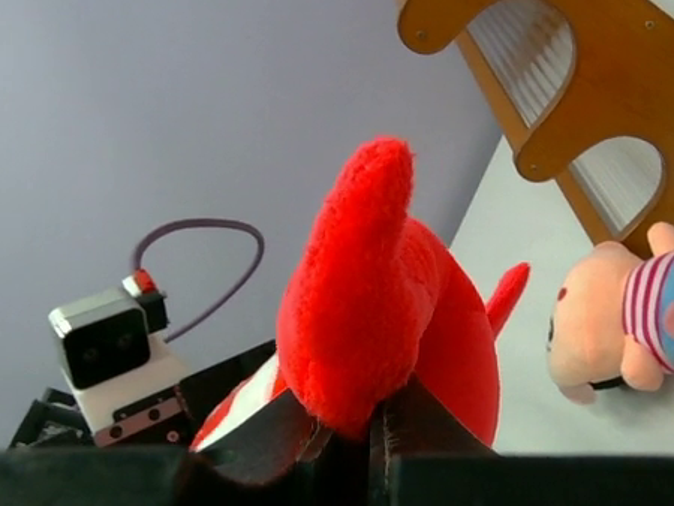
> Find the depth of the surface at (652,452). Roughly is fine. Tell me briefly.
I'd say 0.43 m.
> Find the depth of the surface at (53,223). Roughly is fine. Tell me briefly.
I'd say 0.81 m.
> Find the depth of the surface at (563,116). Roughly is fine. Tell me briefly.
I'd say 0.43 m.
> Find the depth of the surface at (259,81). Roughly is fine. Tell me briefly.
I'd say 0.84 m.
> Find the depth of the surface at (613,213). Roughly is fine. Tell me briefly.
I'd say 0.57 m.
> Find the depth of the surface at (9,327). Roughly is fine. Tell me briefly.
I'd say 0.83 m.
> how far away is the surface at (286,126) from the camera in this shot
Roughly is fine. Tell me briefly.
0.85 m or so.
